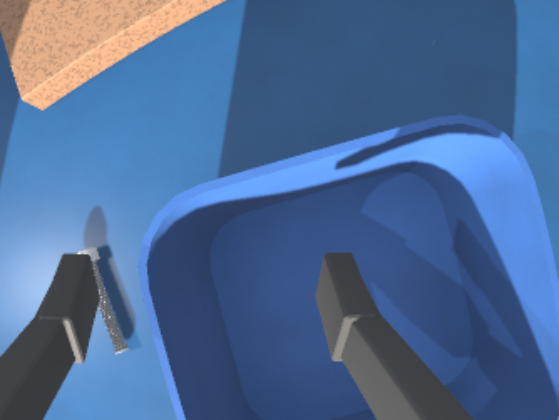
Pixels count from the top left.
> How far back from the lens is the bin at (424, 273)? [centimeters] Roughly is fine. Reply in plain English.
It's roughly 20 cm from the lens.
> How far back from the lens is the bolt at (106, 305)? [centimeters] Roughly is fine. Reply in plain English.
It's roughly 20 cm from the lens.
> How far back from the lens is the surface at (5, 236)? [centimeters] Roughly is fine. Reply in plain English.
It's roughly 22 cm from the lens.
